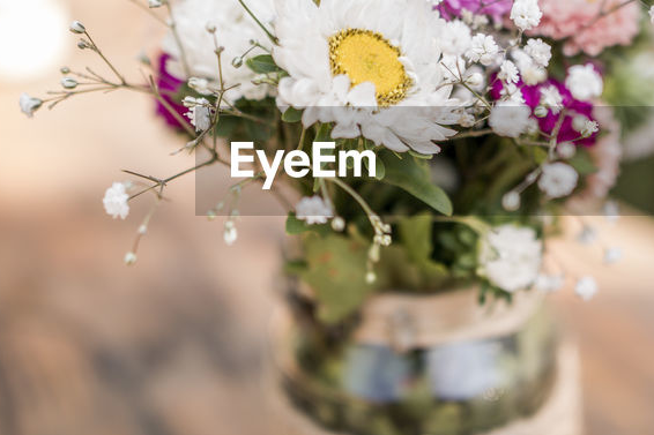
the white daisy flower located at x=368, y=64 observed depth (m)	0.304
